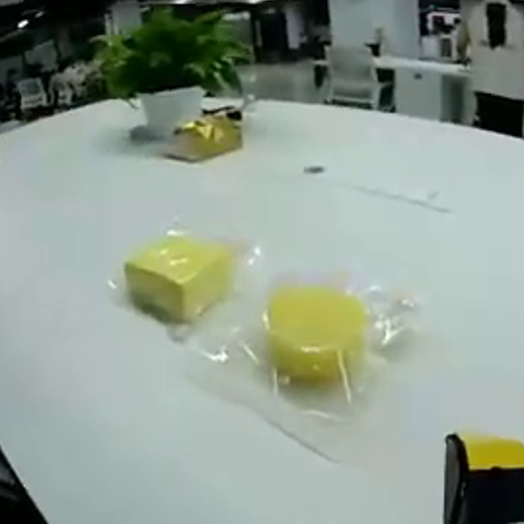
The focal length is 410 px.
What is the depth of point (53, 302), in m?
0.421
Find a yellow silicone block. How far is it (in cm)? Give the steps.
Location: (178, 277)
Endpoints: (125, 278), (230, 278)
Apparent span = 230 - 125 = 105 px
Actual span ≈ 10.0 cm
Distance = focal length × actual span / apparent span = 410 × 10.0 / 105 = 39.0 cm
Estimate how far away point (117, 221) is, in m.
0.594
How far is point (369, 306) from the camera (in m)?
0.347
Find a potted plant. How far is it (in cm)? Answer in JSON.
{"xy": [174, 59], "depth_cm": 84.3}
